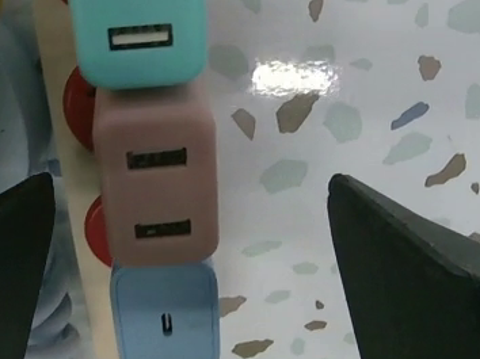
Q: If an object sitting exactly at the photo's centre swapped places with the pinkish-brown USB plug at x=153, y=178, which way would the pinkish-brown USB plug at x=153, y=178 move, right or left?
A) left B) right
A: B
Q: Which side of the long beige power strip at x=71, y=130, right or left from the camera's view, is farther from the light blue plug at x=163, y=320 for a hand to reach in?
A) right B) left
A: B
Q: An arrow in the image starts at the long beige power strip at x=71, y=130 and ends at the pinkish-brown USB plug at x=153, y=178. Ignoring vertical movement, which way does it point, left or right?
A) right B) left
A: A
Q: If a marble started at the light blue plug at x=163, y=320 and rolled straight toward the right edge of the photo, would it cross the photo's centre line?
A) yes B) no
A: A
